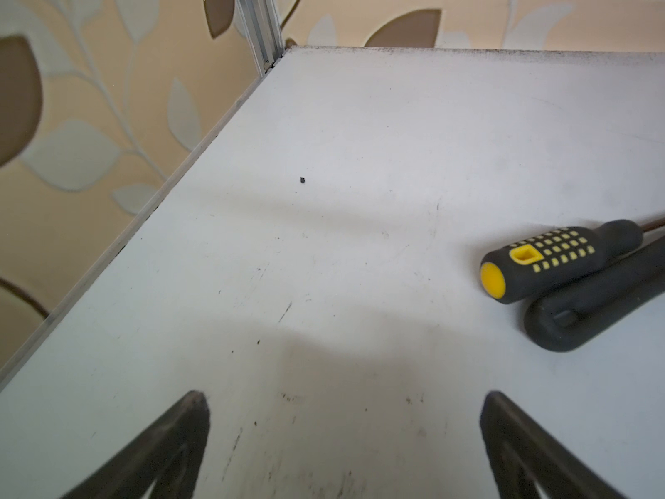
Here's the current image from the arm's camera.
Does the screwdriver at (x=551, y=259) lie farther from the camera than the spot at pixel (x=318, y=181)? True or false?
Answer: false
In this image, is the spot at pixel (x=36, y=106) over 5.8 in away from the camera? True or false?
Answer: true
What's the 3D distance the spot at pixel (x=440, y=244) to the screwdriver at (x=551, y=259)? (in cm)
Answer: 6.1 cm
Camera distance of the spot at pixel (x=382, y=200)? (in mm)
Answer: 209 mm
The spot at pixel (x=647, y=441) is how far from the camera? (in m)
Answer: 0.113 m
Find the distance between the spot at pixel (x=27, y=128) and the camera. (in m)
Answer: 0.215 m
